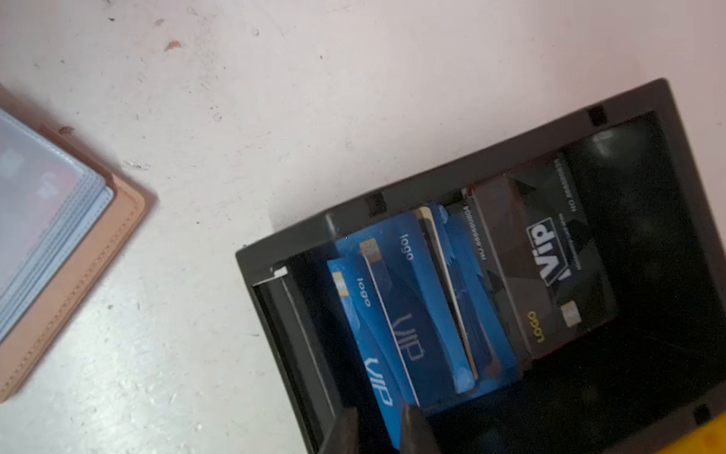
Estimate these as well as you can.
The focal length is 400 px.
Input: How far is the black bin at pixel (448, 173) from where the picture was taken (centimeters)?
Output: Approximately 13.5 cm
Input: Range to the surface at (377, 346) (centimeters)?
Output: Approximately 19.5 cm
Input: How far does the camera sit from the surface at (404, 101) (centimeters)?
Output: Approximately 21.3 cm
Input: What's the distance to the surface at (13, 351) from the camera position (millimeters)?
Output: Approximately 186 mm
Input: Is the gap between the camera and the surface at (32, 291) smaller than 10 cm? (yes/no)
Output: No
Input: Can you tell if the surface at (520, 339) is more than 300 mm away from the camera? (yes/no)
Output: No
